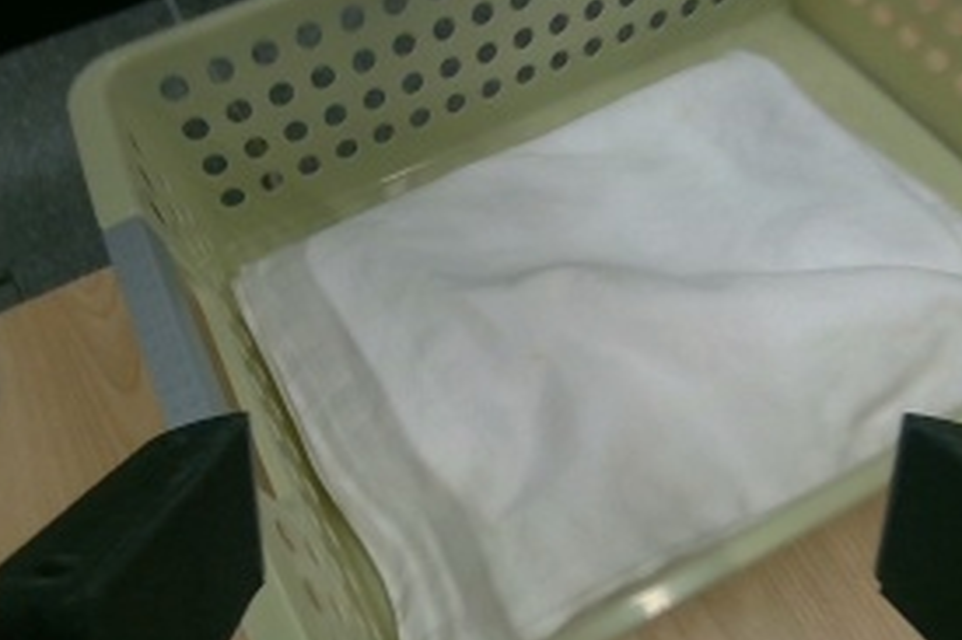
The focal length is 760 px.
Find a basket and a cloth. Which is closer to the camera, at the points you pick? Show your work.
Basket: at (274, 113), depth ≈ 25.5 cm
Cloth: at (620, 333), depth ≈ 22.8 cm
Depths: 22.8 < 25.5
Closer to the camera: cloth
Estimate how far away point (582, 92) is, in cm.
31.1
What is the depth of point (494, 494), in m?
0.21
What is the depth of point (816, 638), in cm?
21.3
